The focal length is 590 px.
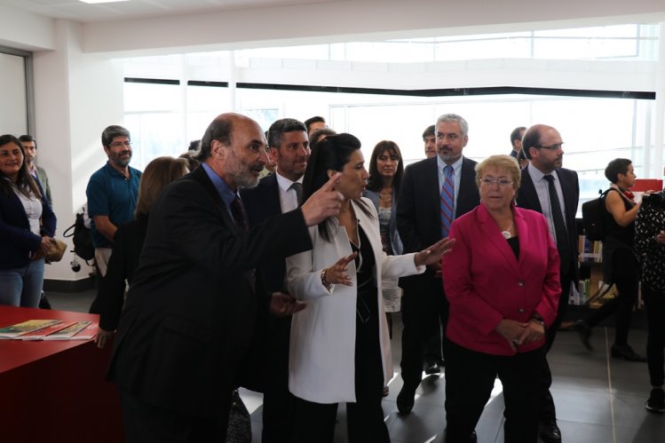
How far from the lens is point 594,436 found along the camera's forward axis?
3527 millimetres

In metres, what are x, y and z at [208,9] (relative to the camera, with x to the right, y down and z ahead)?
(-1.50, -2.57, 7.10)

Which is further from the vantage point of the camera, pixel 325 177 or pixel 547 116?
pixel 547 116

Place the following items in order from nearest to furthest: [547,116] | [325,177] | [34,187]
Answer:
[325,177], [34,187], [547,116]

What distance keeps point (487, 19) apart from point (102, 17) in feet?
15.6

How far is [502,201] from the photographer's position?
2777 mm

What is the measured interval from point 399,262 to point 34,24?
6.62 metres

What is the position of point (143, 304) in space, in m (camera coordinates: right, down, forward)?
(-0.63, 0.28, 1.96)

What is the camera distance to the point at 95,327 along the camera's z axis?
3076 mm

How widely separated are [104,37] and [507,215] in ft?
21.8

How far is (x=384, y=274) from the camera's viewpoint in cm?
277

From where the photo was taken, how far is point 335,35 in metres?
6.83

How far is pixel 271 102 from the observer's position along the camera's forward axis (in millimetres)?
12773

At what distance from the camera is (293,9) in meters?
6.92

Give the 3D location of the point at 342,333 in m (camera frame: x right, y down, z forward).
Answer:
(0.04, 0.46, 2.41)

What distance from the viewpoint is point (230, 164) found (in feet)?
6.68

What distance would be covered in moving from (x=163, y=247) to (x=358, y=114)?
1056 cm

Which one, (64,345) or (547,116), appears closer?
(64,345)

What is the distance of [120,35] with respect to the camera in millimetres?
7637

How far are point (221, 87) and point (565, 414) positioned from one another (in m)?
10.3

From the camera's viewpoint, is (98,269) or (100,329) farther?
(98,269)

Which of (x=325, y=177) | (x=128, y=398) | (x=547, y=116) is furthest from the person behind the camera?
(x=547, y=116)

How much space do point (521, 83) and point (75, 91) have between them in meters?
7.53
